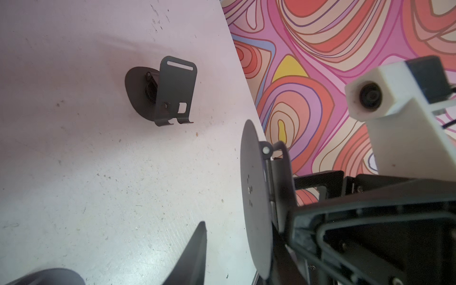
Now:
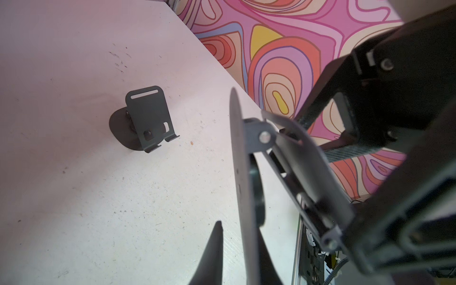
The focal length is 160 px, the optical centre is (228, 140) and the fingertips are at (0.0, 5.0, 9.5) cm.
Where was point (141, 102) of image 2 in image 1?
[172, 72]
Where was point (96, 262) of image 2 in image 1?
[56, 224]
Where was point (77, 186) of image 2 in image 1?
[67, 128]
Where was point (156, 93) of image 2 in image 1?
[190, 71]
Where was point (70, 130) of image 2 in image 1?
[81, 63]
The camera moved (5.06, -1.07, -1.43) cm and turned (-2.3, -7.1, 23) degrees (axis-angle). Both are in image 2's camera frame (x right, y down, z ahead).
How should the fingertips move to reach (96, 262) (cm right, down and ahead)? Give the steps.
In image 1: (56, 224)
Lens distortion: small
Corrected for the turn = (56, 224) rotated by (2.3, 7.1, -23) degrees = (135, 258)
Shift in x = 135 - 96 = 39 px
Pixels from centre = 135 - 228 = -93 px
Depth = (focal length · move right - pixels from centre · move ahead) / shift = (160 · 5.06 - (-93) · (-1.43)) / 39 = (809.6 - 132.99) / 39 = 676.61 / 39 = 17.3 cm
Right of the camera ≈ -14.4 cm
Down from the camera ≈ 12.4 cm
Offset = (right, down, depth) - fingertips = (-14.4, 12.4, 17.3) - (0.0, 5.0, 9.5) = (-14.4, 7.4, 7.8) cm
Is that point where the fingertips would close? no
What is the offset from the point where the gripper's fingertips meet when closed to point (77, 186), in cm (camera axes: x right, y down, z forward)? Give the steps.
In image 1: (67, 128)
Lens distortion: small
Corrected for the turn = (67, 128) rotated by (2.3, 7.1, -23) degrees = (109, 177)
Shift in x = 109 - 77 = 32 px
Pixels from centre = 109 - 228 = -119 px
Depth = (focal length · move right - pixels from centre · move ahead) / shift = (160 · 5.06 - (-119) · (-1.43)) / 32 = (809.6 - 170.17) / 32 = 639.43 / 32 = 20.0 cm
Right of the camera ≈ -19.0 cm
Down from the camera ≈ 5.5 cm
Offset = (right, down, depth) - fingertips = (-19.0, 5.5, 20.0) - (0.0, 5.0, 9.5) = (-19.0, 0.5, 10.5) cm
Is that point where the fingertips would close? no
